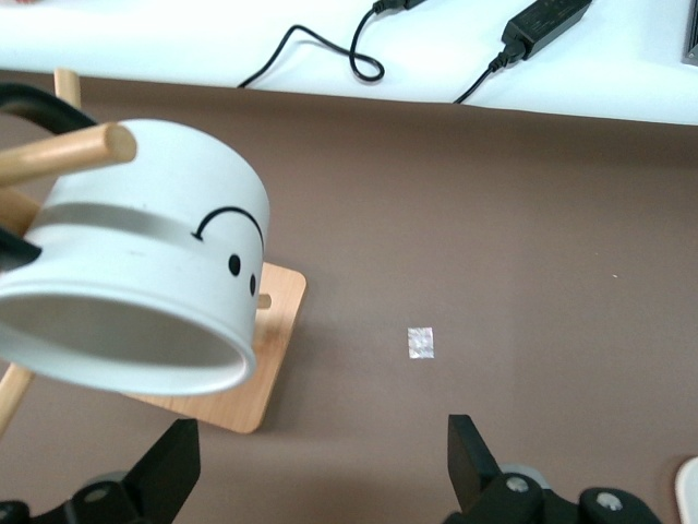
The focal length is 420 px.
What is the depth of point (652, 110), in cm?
51.0
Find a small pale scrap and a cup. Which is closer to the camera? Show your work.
Small pale scrap: pixel (420, 337), depth ≈ 41.8 cm
Cup: pixel (136, 297), depth ≈ 12.3 cm
Compare the depths: 12.3 < 41.8
Closer: cup
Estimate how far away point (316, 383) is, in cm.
40.4
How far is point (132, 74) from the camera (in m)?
0.520
